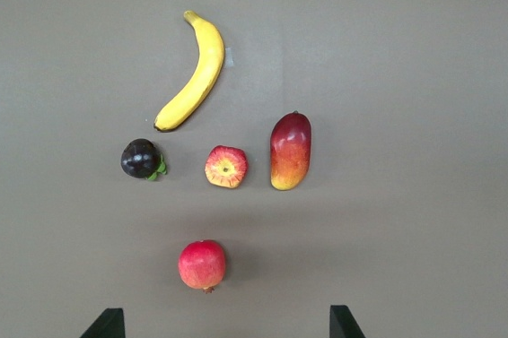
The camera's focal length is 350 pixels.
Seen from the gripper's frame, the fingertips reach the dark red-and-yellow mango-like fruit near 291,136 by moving 6.9cm right, 10.0cm up and 36.4cm forward.
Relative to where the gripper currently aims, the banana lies 7.8cm left and 16.5cm up.
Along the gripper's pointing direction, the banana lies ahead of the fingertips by 37.8cm.
